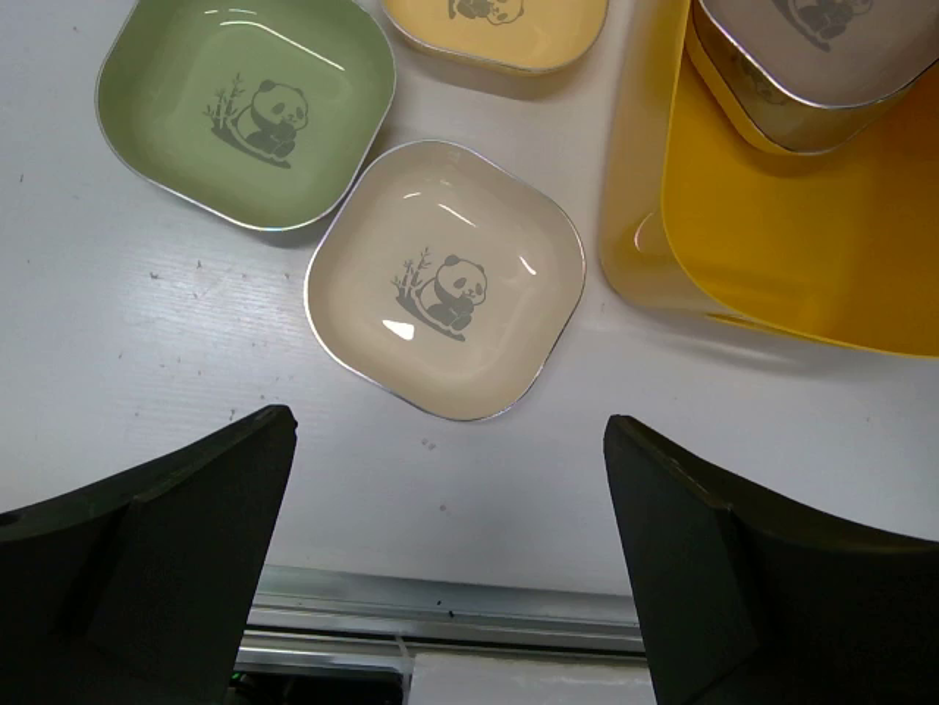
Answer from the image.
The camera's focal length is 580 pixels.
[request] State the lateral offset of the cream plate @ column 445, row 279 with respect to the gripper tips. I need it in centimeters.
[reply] left by 1.1 cm
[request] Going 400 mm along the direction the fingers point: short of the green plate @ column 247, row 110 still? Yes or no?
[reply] no
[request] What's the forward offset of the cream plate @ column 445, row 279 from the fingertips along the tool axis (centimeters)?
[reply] around 18.3 cm
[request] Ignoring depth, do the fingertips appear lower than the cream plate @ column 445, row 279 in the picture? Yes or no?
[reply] yes
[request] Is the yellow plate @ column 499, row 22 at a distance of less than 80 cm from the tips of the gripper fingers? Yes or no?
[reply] yes
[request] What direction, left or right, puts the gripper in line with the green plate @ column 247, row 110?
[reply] left
